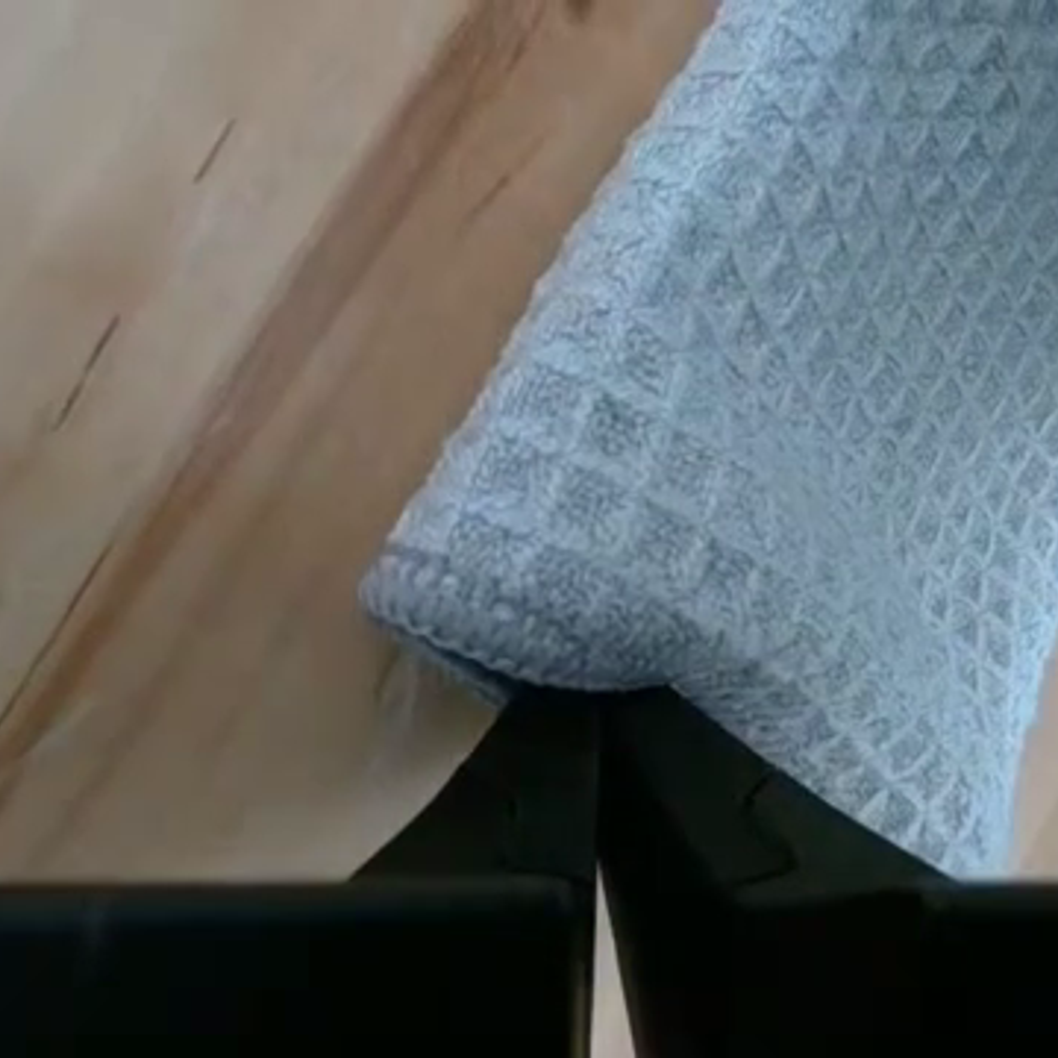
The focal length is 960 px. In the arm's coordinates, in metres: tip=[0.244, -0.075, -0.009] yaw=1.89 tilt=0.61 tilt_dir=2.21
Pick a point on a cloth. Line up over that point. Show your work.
Cloth: at (880, 351)
Where the gripper would land: (575, 698)
Error right in the picture ≈ 0.038 m
Error up in the picture ≈ 0.040 m
Picture right, in the arm's axes = (cos(yaw), sin(yaw)) = (cos(1.89), sin(1.89)) = (-0.314, 0.949)
Picture up, in the arm's axes = (-sin(yaw), cos(yaw)) = (-0.949, -0.314)
Move = error right · picture right + error up · picture up = 0.038 · (-0.314, 0.949) + 0.040 · (-0.949, -0.314) = (-0.050, 0.024) m
Target = tip + move = (0.244, -0.075) + (-0.050, 0.024) = (0.194, -0.051) m
Length of the move = √((-0.050)² + 0.024²) = 0.055 m
Already lined up (within 0.02 m)? 0.055 ≥ 0.02, so no
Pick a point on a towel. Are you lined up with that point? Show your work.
Towel: at (545, 653)
Where the gripper would land: (575, 698)
Error right in the picture ≈ -0.015 m
Error up in the picture ≈ 0.011 m
Picture right, in the arm's axes = (cos(yaw), sin(yaw)) = (cos(1.89), sin(1.89)) = (-0.314, 0.949)
Picture up, in the arm's axes = (-sin(yaw), cos(yaw)) = (-0.949, -0.314)
Move = error right · picture right + error up · picture up = -0.015 · (-0.314, 0.949) + 0.011 · (-0.949, -0.314) = (-0.006, -0.018) m
Target = tip + move = (0.244, -0.075) + (-0.006, -0.018) = (0.238, -0.093) m
Length of the move = √((-0.006)² + (-0.018)²) = 0.019 m
Lined up (within 0.02 m)? 0.019 < 0.02, so yes
